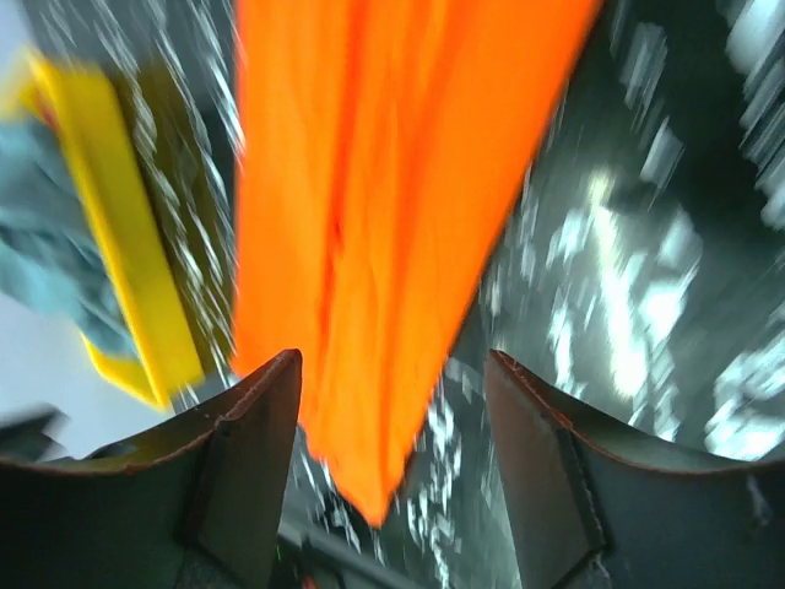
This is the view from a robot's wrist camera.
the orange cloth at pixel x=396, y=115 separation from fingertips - 0.155 m
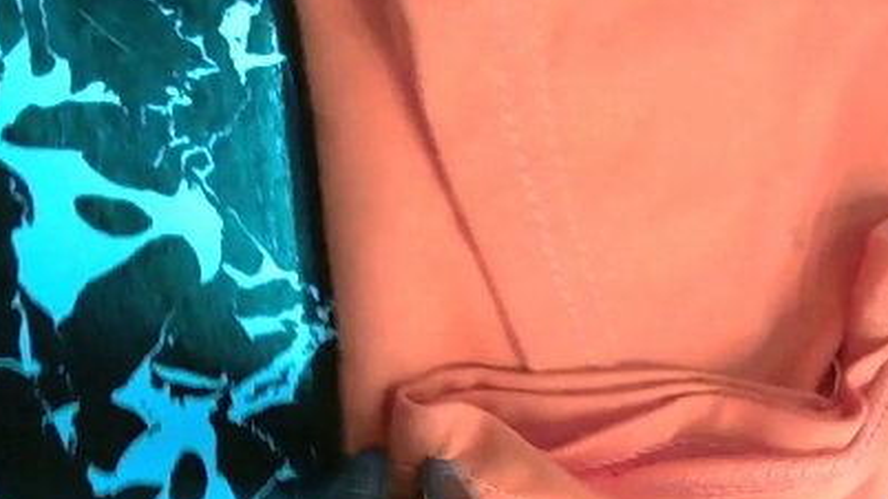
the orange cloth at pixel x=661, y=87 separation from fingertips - 0.080 m
